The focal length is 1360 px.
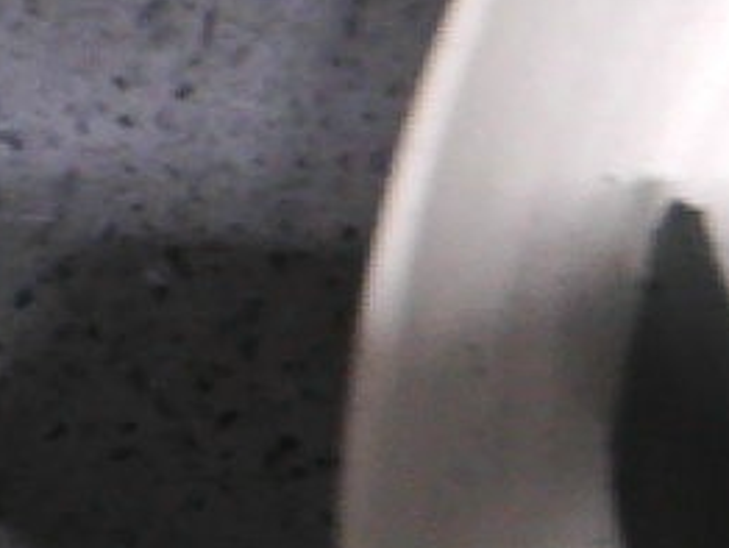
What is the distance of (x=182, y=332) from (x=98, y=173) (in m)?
0.017

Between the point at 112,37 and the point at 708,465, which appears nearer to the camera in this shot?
the point at 708,465

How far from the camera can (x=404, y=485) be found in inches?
4.84

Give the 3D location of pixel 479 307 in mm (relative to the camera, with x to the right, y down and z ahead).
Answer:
(10, 3, 122)

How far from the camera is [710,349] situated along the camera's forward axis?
0.107 metres

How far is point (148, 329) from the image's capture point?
131mm

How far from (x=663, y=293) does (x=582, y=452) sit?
22 mm

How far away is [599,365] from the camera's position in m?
0.131

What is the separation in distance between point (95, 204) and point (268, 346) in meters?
0.021

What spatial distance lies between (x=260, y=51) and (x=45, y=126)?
2.1 cm

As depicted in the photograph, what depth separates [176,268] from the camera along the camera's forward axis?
130 millimetres

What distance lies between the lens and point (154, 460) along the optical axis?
5.19 inches

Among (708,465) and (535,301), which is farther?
(535,301)

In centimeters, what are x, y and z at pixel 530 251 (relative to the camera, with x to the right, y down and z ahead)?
(1.5, -0.2, 12.4)

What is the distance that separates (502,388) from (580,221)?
0.66 inches

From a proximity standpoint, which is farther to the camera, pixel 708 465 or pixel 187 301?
pixel 187 301

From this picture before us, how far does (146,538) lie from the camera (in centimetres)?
13.3

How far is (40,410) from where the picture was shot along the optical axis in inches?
5.13

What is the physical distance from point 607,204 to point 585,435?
2.2 centimetres

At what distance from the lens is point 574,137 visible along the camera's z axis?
0.402 feet

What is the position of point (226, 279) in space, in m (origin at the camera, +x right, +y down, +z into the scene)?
(-0.013, 0.001, 0.131)
